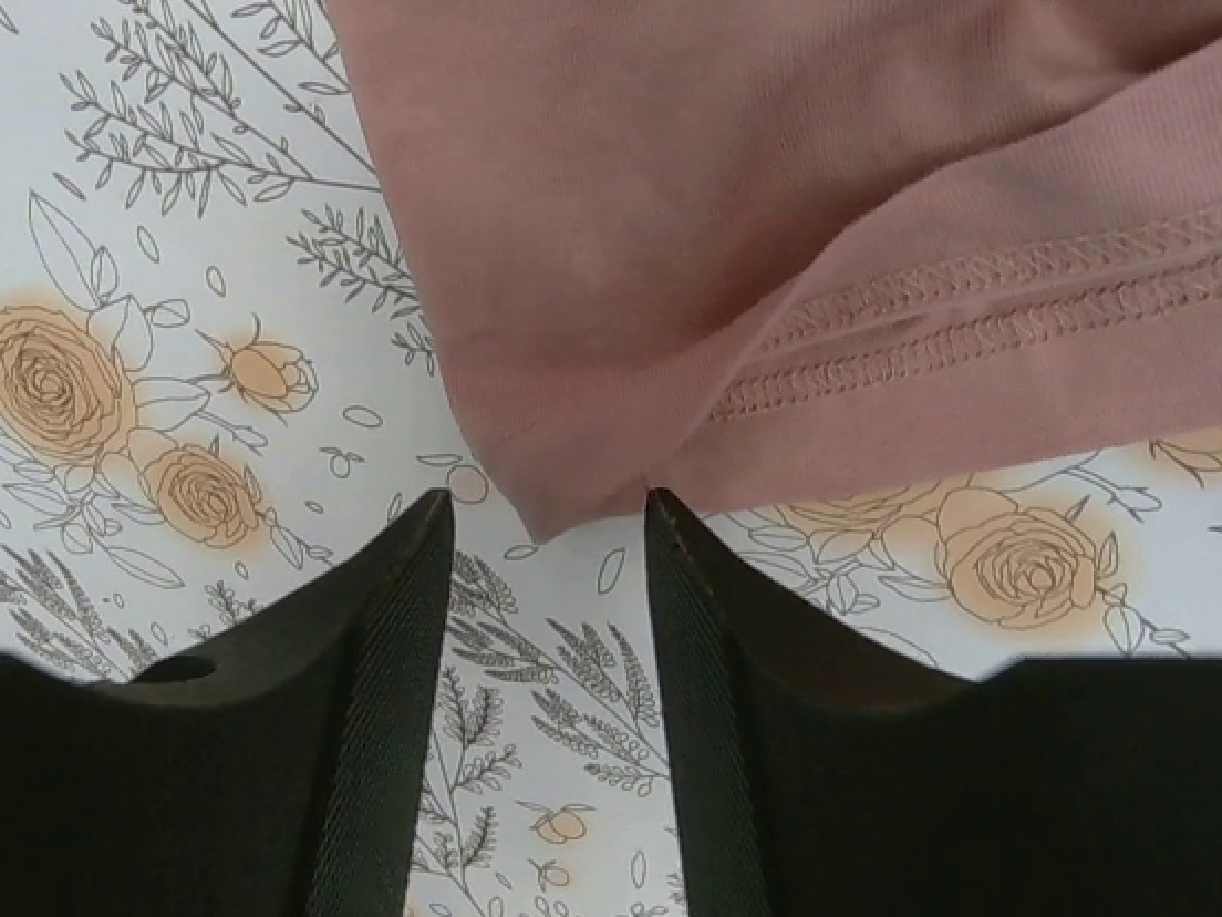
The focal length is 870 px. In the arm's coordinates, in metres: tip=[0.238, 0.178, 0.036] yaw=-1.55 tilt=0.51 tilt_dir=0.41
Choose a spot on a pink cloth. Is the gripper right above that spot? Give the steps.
Pink cloth: at (811, 173)
Spot straight below the gripper: (564, 466)
Error right in the image ≈ 0.038 m
Error up in the image ≈ 0.055 m
Image right, in the arm's axes = (cos(yaw), sin(yaw)) = (cos(-1.55), sin(-1.55)) = (0.021, -1.000)
Image up, in the arm's axes = (-sin(yaw), cos(yaw)) = (1.000, 0.021)
Move = error right · image right + error up · image up = 0.038 · (0.021, -1.000) + 0.055 · (1.000, 0.021) = (0.056, -0.037) m
Target = tip + move = (0.238, 0.178) + (0.056, -0.037) = (0.294, 0.141) m
Length of the move = √(0.056² + (-0.037)²) = 0.067 m
Lined up (within 0.02 m)? 0.067 ≥ 0.02, so no
